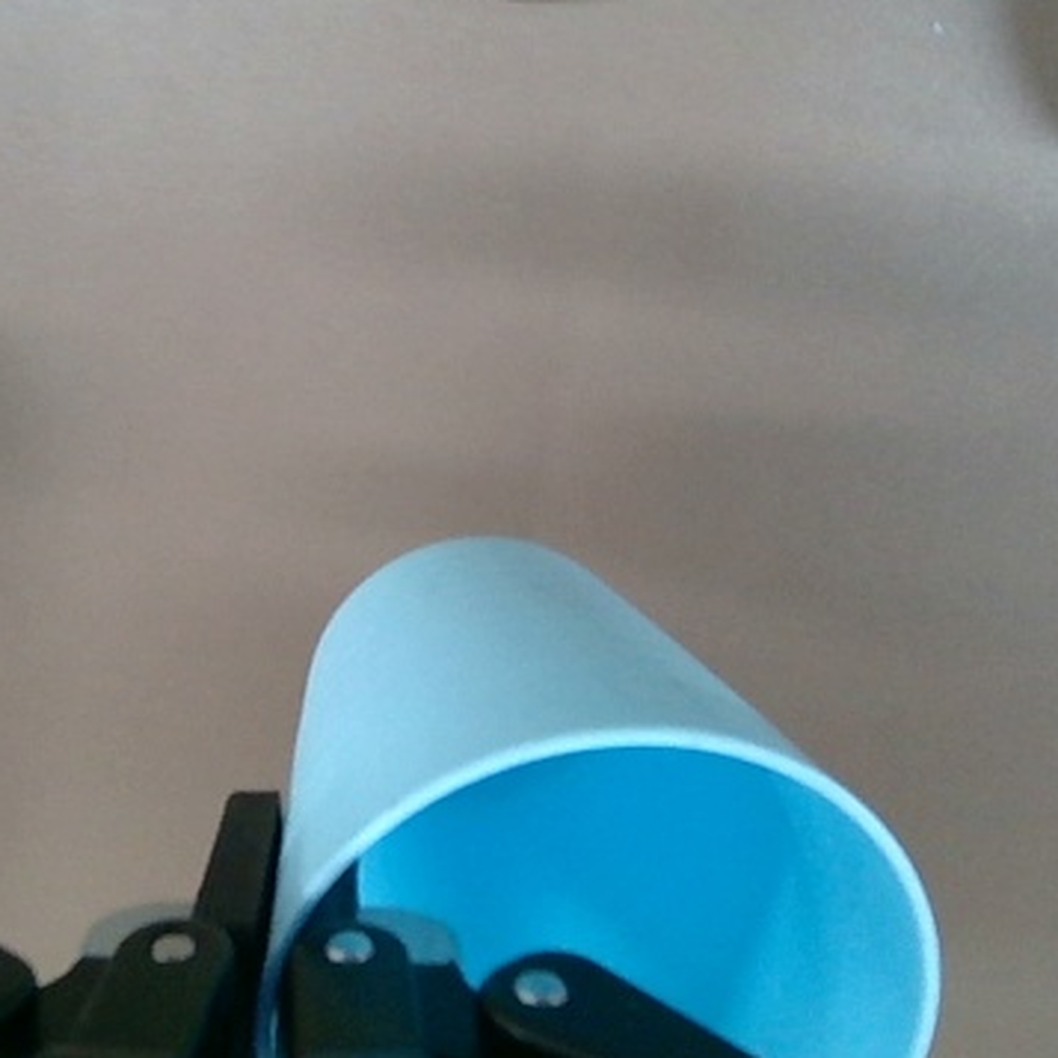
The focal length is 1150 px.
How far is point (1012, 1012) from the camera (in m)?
0.481
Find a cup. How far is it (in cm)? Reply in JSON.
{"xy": [680, 822], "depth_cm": 18.8}
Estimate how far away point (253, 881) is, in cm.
13.6
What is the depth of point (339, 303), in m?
0.390
